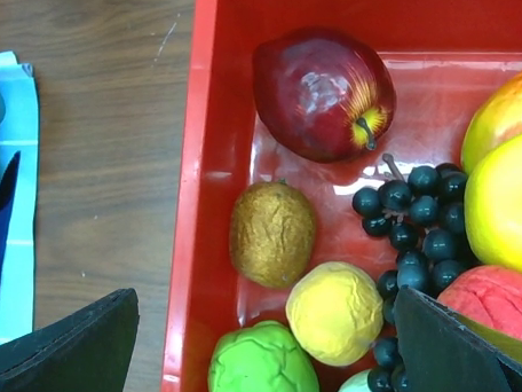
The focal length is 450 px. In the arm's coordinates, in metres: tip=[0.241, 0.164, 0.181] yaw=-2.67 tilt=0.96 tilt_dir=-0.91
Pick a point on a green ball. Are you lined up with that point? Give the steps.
Green ball: at (263, 381)
Where the gripper would land if lowered straight down: (317, 286)
Error right in the picture ≈ -0.029 m
Error up in the picture ≈ -0.053 m
Picture right, in the arm's axes = (cos(yaw), sin(yaw)) = (cos(-2.67), sin(-2.67)) = (-0.891, -0.454)
Picture up, in the arm's axes = (-sin(yaw), cos(yaw)) = (0.454, -0.891)
Move = error right × picture right + error up × picture up = -0.029 × (-0.891, -0.454) + (-0.053) × (0.454, -0.891) = (0.002, 0.060) m
Target = tip + move = (0.241, 0.164) + (0.002, 0.060) = (0.243, 0.224) m
Length of the move = √(0.002² + 0.060²) = 0.060 m
Lined up (within 0.02 m)? 0.060 ≥ 0.02, so no
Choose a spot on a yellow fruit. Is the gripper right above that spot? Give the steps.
Yellow fruit: at (334, 305)
Where the gripper would land if lowered straight down: (317, 286)
Error right in the picture ≈ 0.010 m
Error up in the picture ≈ -0.011 m
Picture right, in the arm's axes = (cos(yaw), sin(yaw)) = (cos(-2.67), sin(-2.67)) = (-0.891, -0.454)
Picture up, in the arm's axes = (-sin(yaw), cos(yaw)) = (0.454, -0.891)
Move = error right × picture right + error up × picture up = 0.010 × (-0.891, -0.454) + (-0.011) × (0.454, -0.891) = (-0.014, 0.005) m
Target = tip + move = (0.241, 0.164) + (-0.014, 0.005) = (0.227, 0.169) m
Length of the move = √((-0.014)² + 0.005²) = 0.015 m
Lined up (within 0.02 m)? 0.015 < 0.02, so yes
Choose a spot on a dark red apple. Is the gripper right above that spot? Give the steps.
Dark red apple: at (324, 91)
Where the gripper would land if lowered straight down: (317, 286)
Error right in the picture ≈ 0.008 m
Error up in the picture ≈ 0.102 m
Picture right, in the arm's axes = (cos(yaw), sin(yaw)) = (cos(-2.67), sin(-2.67)) = (-0.891, -0.454)
Picture up, in the arm's axes = (-sin(yaw), cos(yaw)) = (0.454, -0.891)
Move = error right × picture right + error up × picture up = 0.008 × (-0.891, -0.454) + 0.102 × (0.454, -0.891) = (0.039, -0.095) m
Target = tip + move = (0.241, 0.164) + (0.039, -0.095) = (0.280, 0.069) m
Length of the move = √(0.039² + (-0.095)²) = 0.103 m
Lined up (within 0.02 m)? 0.103 ≥ 0.02, so no
